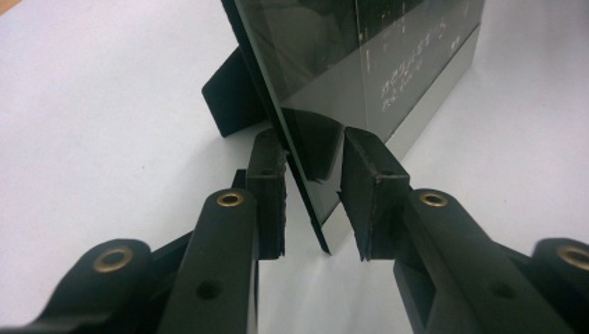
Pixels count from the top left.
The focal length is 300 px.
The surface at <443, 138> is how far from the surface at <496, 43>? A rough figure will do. 10 cm
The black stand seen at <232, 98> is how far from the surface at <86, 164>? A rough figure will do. 10 cm
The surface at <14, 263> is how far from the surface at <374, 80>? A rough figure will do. 19 cm
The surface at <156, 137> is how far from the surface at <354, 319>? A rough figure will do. 15 cm
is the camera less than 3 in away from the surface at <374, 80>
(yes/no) no
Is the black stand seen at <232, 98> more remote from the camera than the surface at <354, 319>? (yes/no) yes
